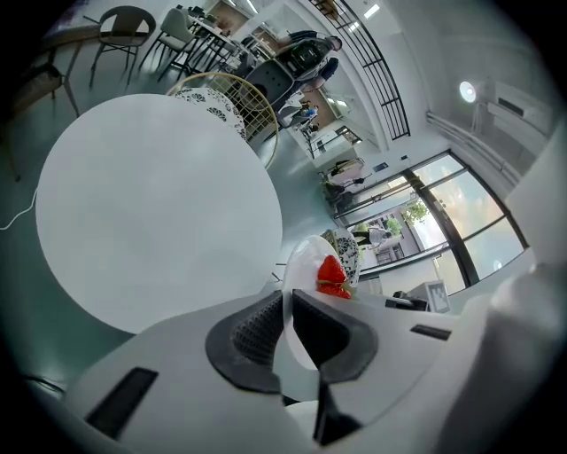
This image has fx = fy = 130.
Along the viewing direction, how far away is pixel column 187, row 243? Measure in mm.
In this image, the depth of pixel column 187, row 243 is roughly 167 millimeters.
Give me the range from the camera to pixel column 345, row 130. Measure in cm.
Measured from the camera, pixel column 345, row 130 is 456.6 centimeters away.
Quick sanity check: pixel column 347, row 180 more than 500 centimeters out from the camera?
no
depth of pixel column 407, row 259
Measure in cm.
The z-distance from the camera to pixel column 407, row 259 is 227.9 centimeters.
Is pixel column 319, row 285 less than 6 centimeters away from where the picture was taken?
no
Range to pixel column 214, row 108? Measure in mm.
The estimated depth of pixel column 214, row 108 from the camera is 448 millimeters.
